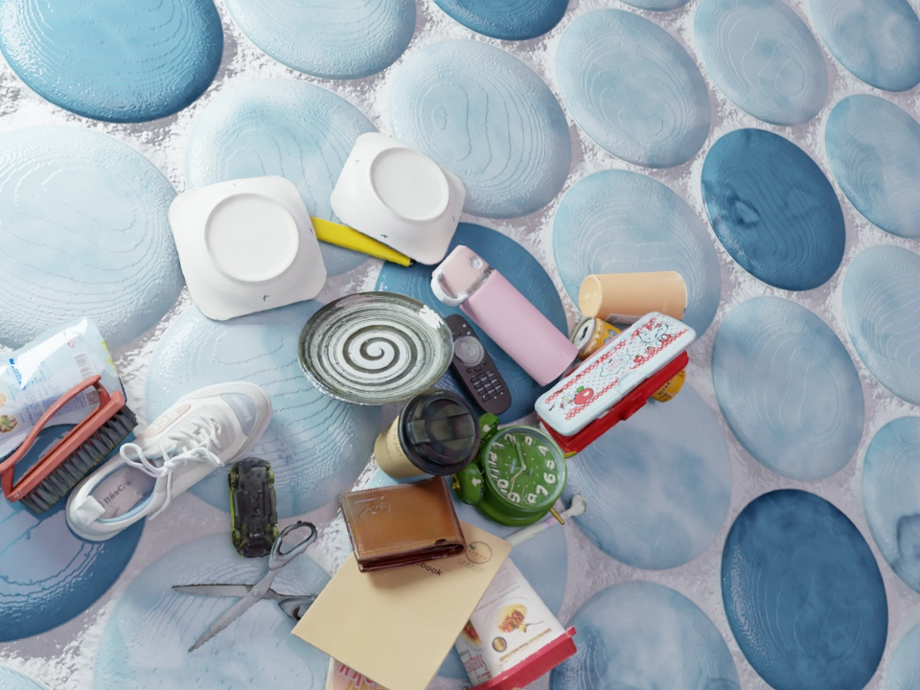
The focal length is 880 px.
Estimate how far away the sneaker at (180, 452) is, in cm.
89.4
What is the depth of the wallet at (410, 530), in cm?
95.0
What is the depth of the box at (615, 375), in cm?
105.3
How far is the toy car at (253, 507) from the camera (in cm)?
92.9
